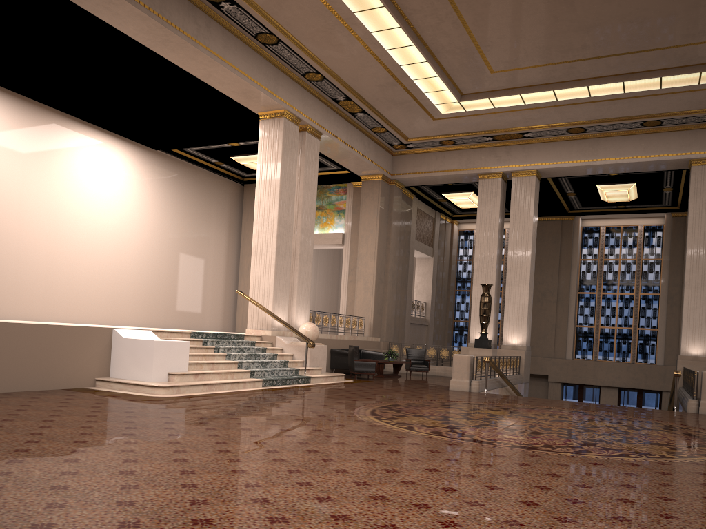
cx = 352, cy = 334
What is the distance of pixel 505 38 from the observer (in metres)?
12.6

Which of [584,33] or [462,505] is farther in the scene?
[584,33]

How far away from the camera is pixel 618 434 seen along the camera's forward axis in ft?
26.0

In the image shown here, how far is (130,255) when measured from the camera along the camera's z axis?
17.7m

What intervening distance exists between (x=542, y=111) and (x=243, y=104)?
778cm

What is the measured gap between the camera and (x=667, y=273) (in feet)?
73.9

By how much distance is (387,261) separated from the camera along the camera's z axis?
20167 millimetres

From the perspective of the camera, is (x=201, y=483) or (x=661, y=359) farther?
(x=661, y=359)

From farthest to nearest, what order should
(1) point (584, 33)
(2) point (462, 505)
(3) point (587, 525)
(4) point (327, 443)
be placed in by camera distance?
(1) point (584, 33) → (4) point (327, 443) → (2) point (462, 505) → (3) point (587, 525)

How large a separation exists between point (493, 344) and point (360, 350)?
4.17m

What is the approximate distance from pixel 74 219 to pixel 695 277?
16509 millimetres

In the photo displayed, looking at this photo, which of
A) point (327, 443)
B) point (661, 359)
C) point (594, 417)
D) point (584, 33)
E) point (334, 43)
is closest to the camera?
point (327, 443)

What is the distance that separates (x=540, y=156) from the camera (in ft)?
58.8

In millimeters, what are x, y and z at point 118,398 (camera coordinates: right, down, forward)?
(-3274, 898, 8470)

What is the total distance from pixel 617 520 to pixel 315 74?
13134 millimetres

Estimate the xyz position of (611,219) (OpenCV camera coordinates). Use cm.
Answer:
(1017, -453, 2393)

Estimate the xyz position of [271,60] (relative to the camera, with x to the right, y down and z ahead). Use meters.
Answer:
(-1.84, -6.16, 13.68)

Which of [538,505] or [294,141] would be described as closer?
[538,505]

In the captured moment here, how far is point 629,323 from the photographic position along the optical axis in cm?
2356

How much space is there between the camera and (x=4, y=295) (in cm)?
1437

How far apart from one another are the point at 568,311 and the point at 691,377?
11.5 meters

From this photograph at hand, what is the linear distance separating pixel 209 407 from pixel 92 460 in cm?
350

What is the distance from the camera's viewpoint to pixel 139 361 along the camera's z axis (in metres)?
9.70
